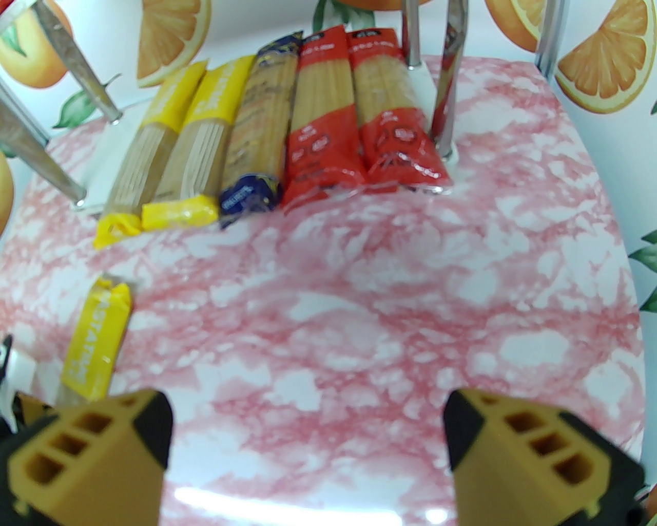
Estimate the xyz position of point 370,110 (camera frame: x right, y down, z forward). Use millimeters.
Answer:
(60, -131, 305)

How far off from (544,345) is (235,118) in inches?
16.12

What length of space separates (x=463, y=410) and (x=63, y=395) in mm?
440

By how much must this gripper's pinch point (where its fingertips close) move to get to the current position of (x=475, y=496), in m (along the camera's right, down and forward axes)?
(0.042, 0.017, -0.027)

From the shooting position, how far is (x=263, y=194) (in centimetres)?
28.0

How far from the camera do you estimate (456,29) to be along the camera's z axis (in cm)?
18.5

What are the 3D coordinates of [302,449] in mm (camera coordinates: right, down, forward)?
(-5, 186, 278)

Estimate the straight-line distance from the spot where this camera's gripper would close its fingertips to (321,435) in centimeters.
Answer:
22.7

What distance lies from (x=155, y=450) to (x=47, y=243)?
0.580 metres

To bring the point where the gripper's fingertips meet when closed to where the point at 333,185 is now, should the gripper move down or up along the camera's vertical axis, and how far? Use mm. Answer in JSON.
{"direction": "up", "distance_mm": 101}

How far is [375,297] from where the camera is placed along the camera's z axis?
330 mm

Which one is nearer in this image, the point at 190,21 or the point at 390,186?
the point at 390,186

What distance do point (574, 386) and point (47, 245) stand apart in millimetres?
785

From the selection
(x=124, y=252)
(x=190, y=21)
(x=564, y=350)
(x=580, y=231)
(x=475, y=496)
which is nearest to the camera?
(x=475, y=496)

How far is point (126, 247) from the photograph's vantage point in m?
0.423

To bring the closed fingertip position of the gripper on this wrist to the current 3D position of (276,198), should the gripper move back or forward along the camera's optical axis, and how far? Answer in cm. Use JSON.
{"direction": "forward", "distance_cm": 19.7}

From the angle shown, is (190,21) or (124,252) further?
(190,21)

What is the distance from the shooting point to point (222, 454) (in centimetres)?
28.6

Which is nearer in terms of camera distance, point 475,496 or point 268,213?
point 475,496

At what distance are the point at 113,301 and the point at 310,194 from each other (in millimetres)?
268

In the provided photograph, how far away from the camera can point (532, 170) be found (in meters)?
0.354

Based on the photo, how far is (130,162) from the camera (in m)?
0.341

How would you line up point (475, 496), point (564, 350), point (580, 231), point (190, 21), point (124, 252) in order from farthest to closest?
point (190, 21) → point (124, 252) → point (580, 231) → point (564, 350) → point (475, 496)

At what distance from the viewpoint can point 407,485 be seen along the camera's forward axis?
243 mm

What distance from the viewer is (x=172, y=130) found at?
1.201 feet

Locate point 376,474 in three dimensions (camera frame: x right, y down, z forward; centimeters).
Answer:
(6.2, 20.4, 25.4)

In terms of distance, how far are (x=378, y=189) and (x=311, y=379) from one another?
0.602 ft
